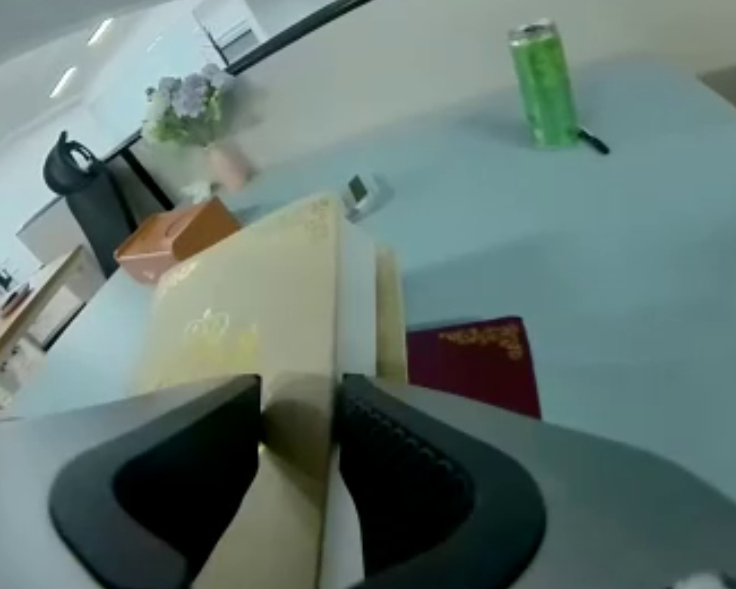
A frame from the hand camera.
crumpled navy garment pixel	No crumpled navy garment in view.
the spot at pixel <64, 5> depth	1383 mm.
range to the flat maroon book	213 mm.
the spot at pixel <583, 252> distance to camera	278 mm.
